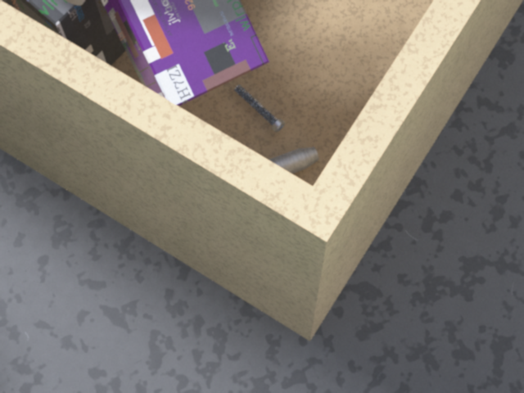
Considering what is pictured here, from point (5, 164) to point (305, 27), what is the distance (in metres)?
0.151

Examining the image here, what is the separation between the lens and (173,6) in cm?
43.2

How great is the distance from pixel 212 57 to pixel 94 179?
0.073 metres

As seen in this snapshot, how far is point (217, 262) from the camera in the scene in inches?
18.50

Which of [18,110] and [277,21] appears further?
[277,21]

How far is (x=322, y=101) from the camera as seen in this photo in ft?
1.752

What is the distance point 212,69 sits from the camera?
43.6 centimetres

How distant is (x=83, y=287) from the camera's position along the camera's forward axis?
51.3 centimetres

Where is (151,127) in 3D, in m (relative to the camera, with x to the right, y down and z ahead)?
(-0.033, -0.021, 0.354)

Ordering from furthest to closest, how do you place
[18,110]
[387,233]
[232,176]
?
1. [387,233]
2. [18,110]
3. [232,176]

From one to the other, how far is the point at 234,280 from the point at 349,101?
0.348ft

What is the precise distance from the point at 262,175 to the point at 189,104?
192 millimetres

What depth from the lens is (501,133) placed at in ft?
1.745

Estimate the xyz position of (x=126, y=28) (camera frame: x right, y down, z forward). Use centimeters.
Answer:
(-5.1, -6.3, 43.9)

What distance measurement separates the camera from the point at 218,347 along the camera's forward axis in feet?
1.657

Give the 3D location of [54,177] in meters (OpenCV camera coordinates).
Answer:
(-0.091, -0.008, 0.516)

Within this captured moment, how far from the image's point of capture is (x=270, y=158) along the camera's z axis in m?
0.526

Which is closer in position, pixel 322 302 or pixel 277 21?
pixel 322 302

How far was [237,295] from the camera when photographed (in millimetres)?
511

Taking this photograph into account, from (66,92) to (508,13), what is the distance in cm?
22.8

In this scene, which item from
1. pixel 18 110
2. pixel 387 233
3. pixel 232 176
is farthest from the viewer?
pixel 387 233

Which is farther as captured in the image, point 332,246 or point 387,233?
point 387,233

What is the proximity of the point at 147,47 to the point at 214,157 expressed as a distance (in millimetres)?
95
